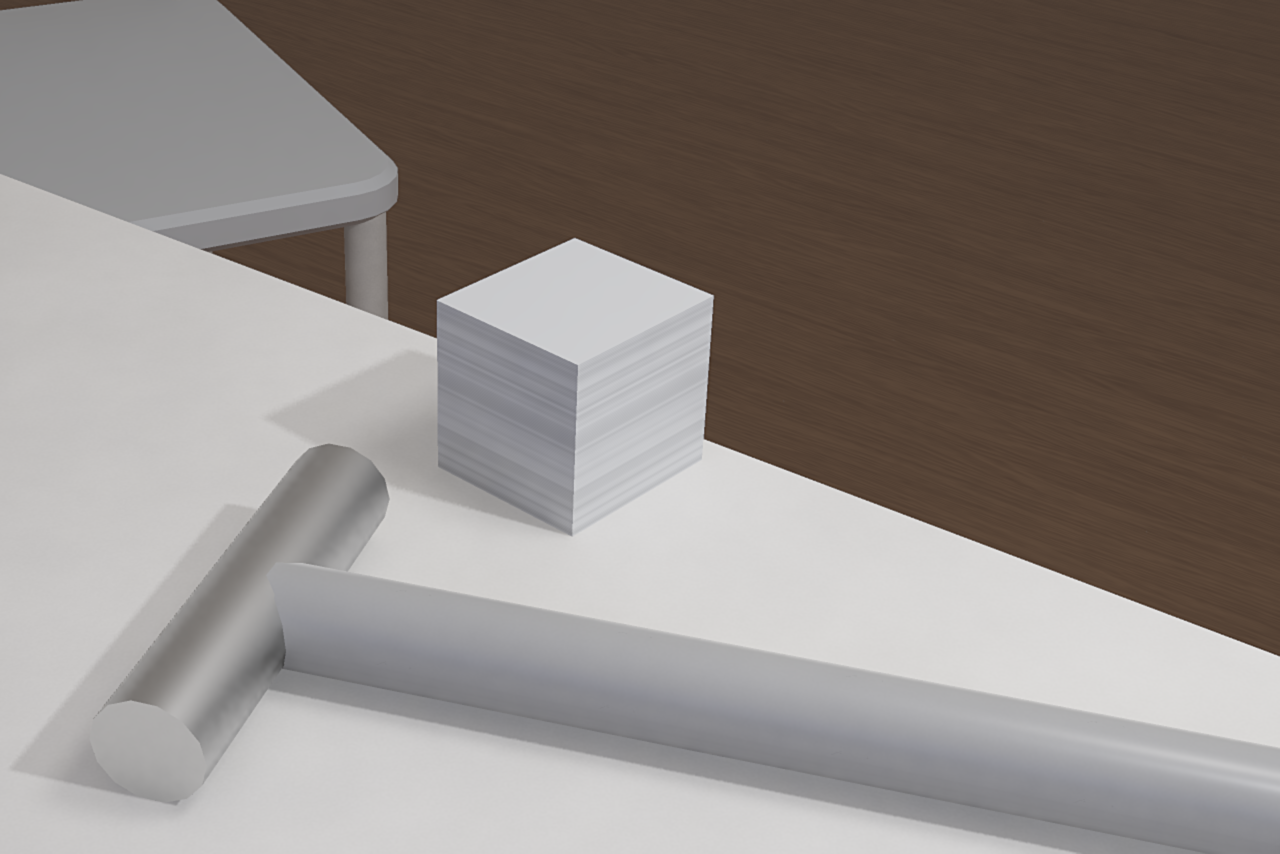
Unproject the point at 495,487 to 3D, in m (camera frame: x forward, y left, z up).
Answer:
(0.551, 0.039, -0.016)

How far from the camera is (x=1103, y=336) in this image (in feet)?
7.193

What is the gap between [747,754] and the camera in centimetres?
45.1

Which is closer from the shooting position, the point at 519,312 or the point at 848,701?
the point at 848,701

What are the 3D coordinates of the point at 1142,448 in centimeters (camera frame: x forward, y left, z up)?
(199.2, -48.8, -2.1)

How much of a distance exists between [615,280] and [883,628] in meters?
0.120

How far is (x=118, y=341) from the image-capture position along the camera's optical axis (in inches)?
24.31

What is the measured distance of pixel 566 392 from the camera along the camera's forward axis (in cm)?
51.8

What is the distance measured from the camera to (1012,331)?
219.3 cm

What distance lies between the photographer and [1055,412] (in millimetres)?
2046

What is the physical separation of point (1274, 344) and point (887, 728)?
1.868 meters

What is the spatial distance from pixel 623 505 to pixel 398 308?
5.413ft

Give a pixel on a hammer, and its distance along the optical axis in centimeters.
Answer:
(638, 689), 45.1 centimeters

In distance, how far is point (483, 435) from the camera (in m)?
0.546

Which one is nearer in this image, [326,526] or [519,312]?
[326,526]

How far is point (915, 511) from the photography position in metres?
1.876

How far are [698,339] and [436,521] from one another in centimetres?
8.5

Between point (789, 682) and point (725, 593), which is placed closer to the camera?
point (789, 682)
